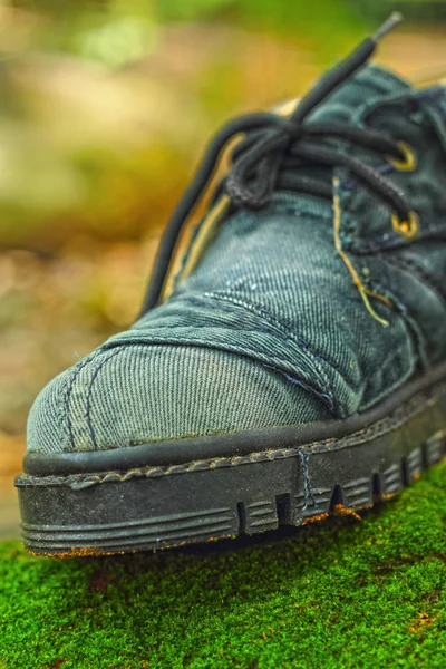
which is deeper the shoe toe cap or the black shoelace the black shoelace
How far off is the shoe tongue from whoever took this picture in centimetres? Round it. 40 centimetres
